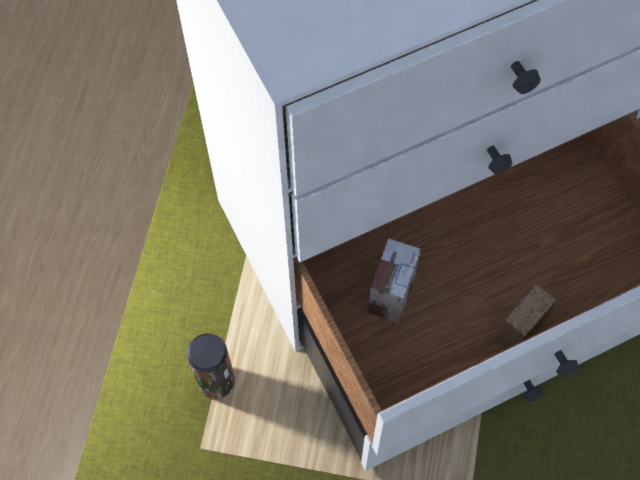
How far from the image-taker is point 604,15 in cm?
100.1

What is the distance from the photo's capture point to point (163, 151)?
2564 mm

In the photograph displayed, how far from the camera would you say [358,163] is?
102.8 cm

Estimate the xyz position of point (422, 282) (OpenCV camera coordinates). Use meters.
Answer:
(0.133, 0.055, 1.340)

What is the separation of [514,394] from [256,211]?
18.23 inches

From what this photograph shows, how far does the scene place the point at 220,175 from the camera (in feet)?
4.71

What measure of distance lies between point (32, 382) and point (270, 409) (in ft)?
3.43

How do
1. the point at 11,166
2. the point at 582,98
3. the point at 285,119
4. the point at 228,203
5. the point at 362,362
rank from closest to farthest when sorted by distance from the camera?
the point at 285,119, the point at 582,98, the point at 362,362, the point at 228,203, the point at 11,166

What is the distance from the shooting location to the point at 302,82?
35.14 inches

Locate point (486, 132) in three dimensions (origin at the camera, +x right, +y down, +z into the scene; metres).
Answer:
(0.179, -0.116, 1.108)

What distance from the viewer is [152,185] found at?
2524mm

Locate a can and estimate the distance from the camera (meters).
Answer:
[211,365], 1.336 meters

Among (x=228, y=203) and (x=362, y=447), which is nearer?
(x=362, y=447)

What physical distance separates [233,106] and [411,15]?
0.25 m

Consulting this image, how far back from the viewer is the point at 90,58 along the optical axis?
2.68 meters

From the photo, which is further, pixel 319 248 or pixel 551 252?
pixel 551 252

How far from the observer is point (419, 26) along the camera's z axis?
3.007 ft

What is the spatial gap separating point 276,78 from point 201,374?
22.36 inches
